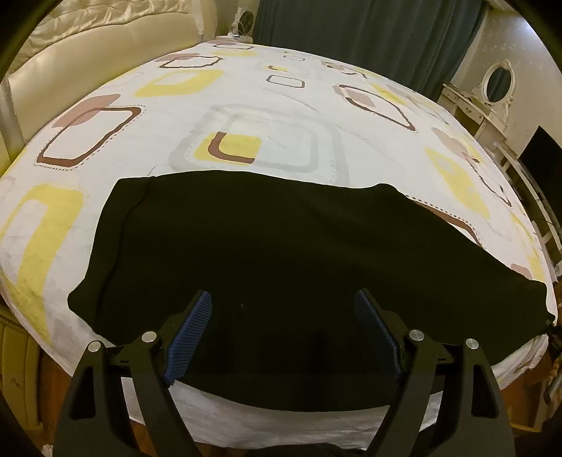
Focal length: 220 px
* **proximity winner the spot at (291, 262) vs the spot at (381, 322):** The spot at (381, 322).
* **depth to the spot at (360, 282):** 17.6 cm.
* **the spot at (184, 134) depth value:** 29.2 cm.
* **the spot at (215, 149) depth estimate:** 27.8 cm.
